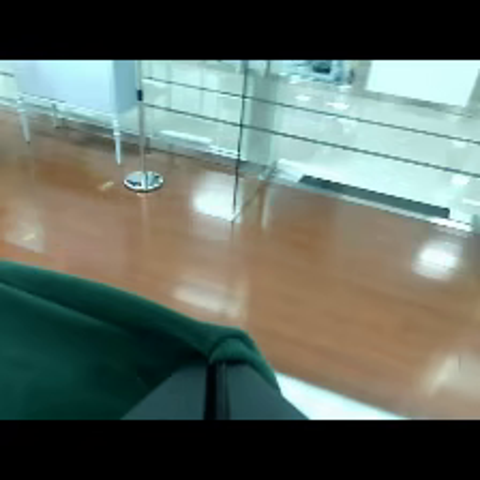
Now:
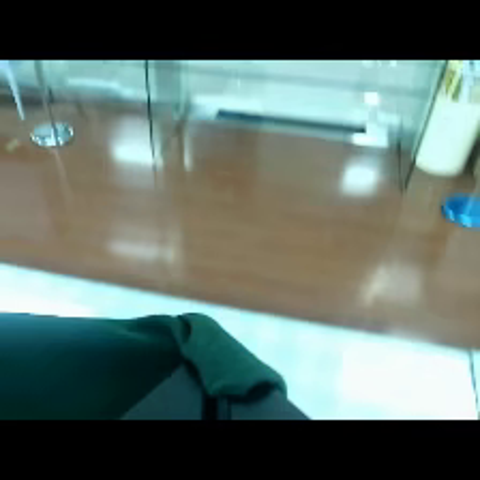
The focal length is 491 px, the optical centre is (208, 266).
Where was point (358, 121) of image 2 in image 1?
[443, 203]
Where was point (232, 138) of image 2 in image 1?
[312, 204]
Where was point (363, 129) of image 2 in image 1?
[446, 212]
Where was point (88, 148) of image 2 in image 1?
[173, 197]
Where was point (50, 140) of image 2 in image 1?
[140, 185]
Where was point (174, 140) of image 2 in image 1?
[255, 199]
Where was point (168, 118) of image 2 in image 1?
[253, 178]
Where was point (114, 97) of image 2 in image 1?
[205, 152]
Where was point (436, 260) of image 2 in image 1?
out of view
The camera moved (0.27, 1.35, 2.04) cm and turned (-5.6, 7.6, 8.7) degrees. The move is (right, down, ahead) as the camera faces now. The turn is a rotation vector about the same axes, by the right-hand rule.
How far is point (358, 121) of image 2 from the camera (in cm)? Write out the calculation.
Same point in image 1: (443, 203)
Lens distortion: small
Without the rotation = (443, 203) rotated by (5.6, -7.6, -8.7) degrees = (356, 129)
Parallax in y = 129 - 121 = 8 px, too small to triangulate
Depth by eye: about 101.9 cm
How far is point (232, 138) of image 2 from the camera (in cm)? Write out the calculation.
Same point in image 1: (312, 204)
Lens distortion: small
Without the rotation = (312, 204) rotated by (5.6, -7.6, -8.7) degrees = (233, 146)
Parallax in y = 146 - 138 = 8 px, too small to triangulate
Depth by eye: about 103.1 cm
